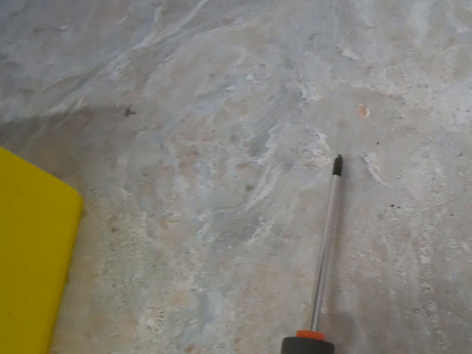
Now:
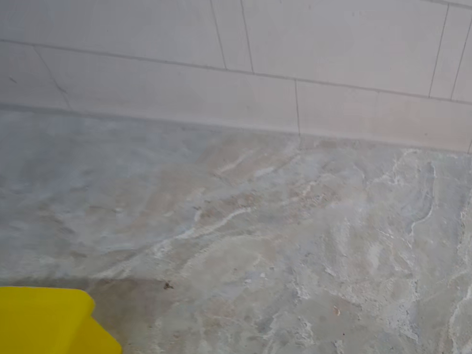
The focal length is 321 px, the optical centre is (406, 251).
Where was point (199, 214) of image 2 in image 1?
[160, 12]
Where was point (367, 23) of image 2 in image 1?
out of view
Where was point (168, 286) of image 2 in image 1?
[129, 112]
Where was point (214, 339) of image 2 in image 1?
[193, 172]
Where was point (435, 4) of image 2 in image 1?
out of view
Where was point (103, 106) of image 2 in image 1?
out of view
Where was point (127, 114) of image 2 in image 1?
out of view
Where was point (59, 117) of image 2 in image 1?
out of view
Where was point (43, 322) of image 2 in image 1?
out of view
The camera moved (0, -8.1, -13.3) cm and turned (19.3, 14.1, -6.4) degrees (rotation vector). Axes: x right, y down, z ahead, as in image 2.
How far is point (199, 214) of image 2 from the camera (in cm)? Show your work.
Same point in image 1: (160, 12)
Lens distortion: small, but non-square pixels can throw off triangulation
Depth ≈ 39.9 cm
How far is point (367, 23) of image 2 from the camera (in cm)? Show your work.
Same point in image 1: out of view, so can't triangulate
Depth ≈ 44.2 cm
